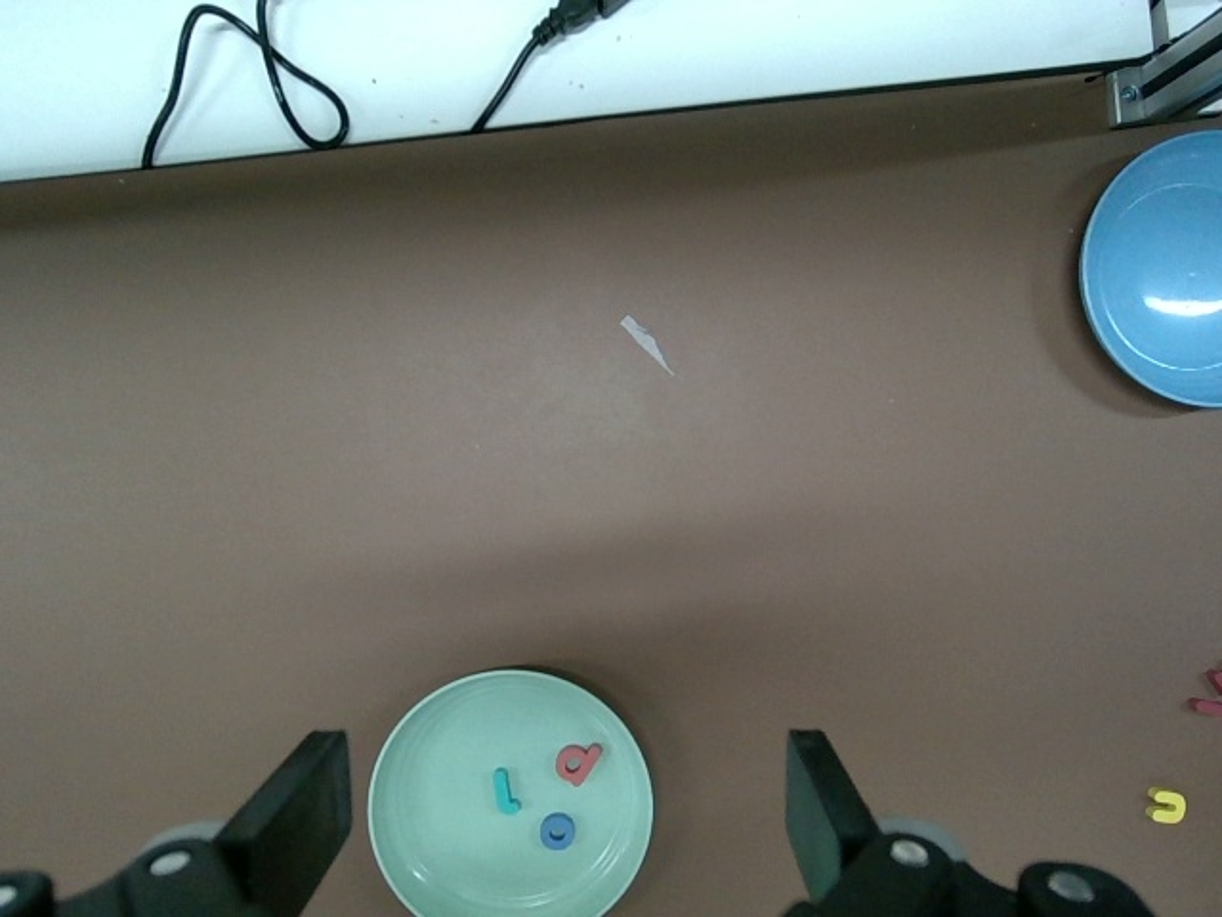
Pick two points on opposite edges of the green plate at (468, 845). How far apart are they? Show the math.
Physical size ≈ 19.5 cm
Opposite edges: (371, 793), (650, 793)
Size in the image = 650 - 371 = 279 px
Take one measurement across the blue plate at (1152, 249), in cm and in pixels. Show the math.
Physical size ≈ 17.5 cm
Opposite edges: (1151, 149), (1151, 388)
Size in the image = 388 - 149 = 239 px
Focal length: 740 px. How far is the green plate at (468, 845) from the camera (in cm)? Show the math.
Depth = focal length · physical size / size in the image = 740 · 19.5 / 279 = 51.7 cm
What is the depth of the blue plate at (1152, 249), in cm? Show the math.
Depth = focal length · physical size / size in the image = 740 · 17.5 / 239 = 54.2 cm
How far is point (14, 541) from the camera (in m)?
0.525
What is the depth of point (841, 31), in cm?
54.1
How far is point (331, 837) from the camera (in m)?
0.141
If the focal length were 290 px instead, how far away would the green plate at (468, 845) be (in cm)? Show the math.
Depth = focal length · physical size / size in the image = 290 · 19.5 / 279 = 20.3 cm
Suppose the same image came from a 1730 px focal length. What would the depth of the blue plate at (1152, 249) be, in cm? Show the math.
Depth = focal length · physical size / size in the image = 1730 · 17.5 / 239 = 126.7 cm
